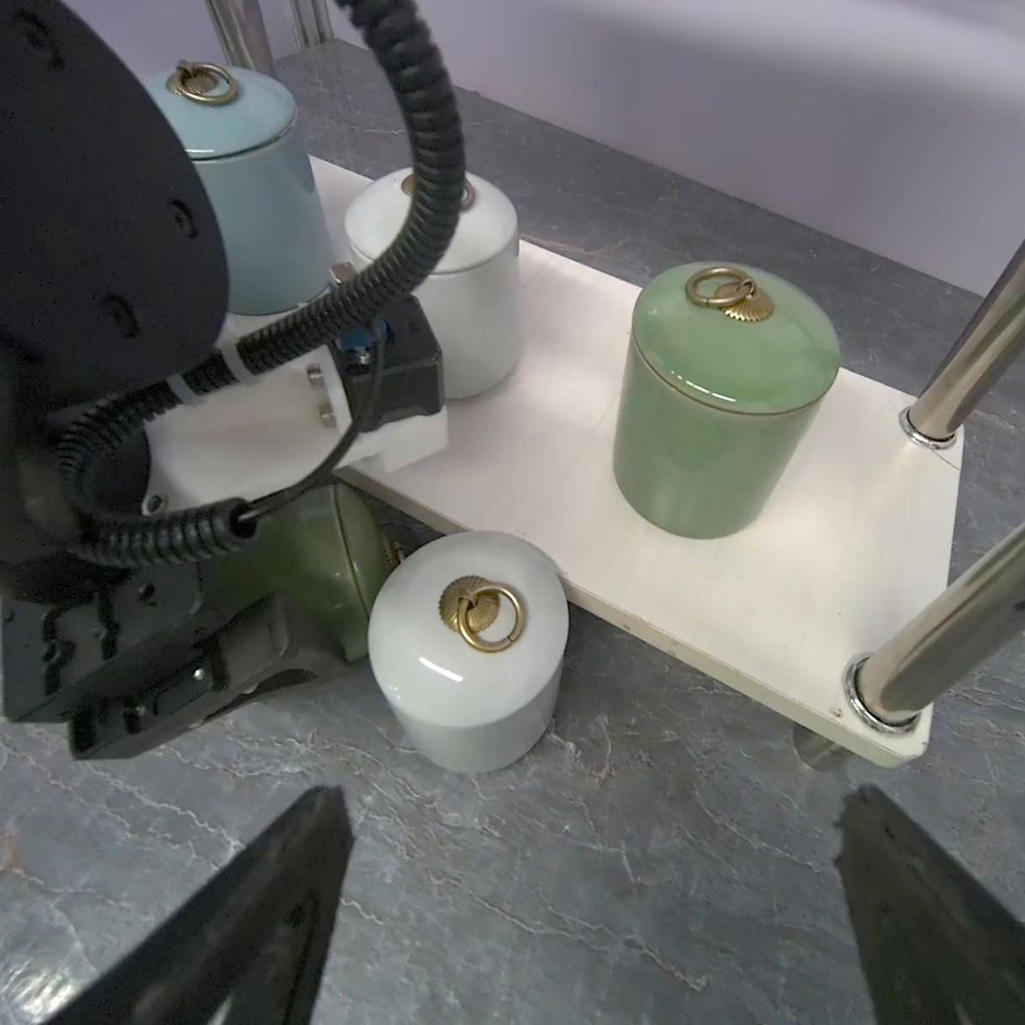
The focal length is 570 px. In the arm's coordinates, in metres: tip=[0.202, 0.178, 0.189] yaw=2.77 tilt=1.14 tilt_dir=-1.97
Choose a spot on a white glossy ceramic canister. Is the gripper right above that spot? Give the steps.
White glossy ceramic canister: at (465, 635)
Going straight down, the gripper lands at: (554, 922)
Gap right in the image ~ -0.038 m
Gap up in the image ~ 0.070 m
Image right, in the arm's axes = (cos(yaw), sin(yaw)) = (cos(2.77), sin(2.77)) = (-0.932, 0.363)
Image up, in the arm's axes = (-sin(yaw), cos(yaw)) = (-0.363, -0.932)
Move = gap right * image right + gap up * image up = -0.038 * (-0.932, 0.363) + 0.070 * (-0.363, -0.932) = (0.010, -0.079) m
New position = tip + move = (0.202, 0.178) + (0.010, -0.079) = (0.212, 0.099) m
Distance to move = sqrt(0.010**2 + (-0.079)**2) = 0.080 m
Lined up (within 0.02 m)? 0.080 >= 0.02, so no
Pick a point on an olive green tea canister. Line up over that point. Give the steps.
Olive green tea canister: at (733, 354)
Going straight down, the gripper lands at: (554, 922)
Gap right in the image ~ 0.052 m
Gap up in the image ~ 0.146 m
Image right, in the arm's axes = (cos(yaw), sin(yaw)) = (cos(2.77), sin(2.77)) = (-0.932, 0.363)
Image up, in the arm's axes = (-sin(yaw), cos(yaw)) = (-0.363, -0.932)
Move = gap right * image right + gap up * image up = 0.052 * (-0.932, 0.363) + 0.146 * (-0.363, -0.932) = (-0.101, -0.117) m
New position = tip + move = (0.202, 0.178) + (-0.101, -0.117) = (0.101, 0.061) m
Distance to move = sqrt((-0.101)**2 + (-0.117)**2) = 0.155 m
Lined up before the move (within 0.02 m)? 0.155 >= 0.02, so no
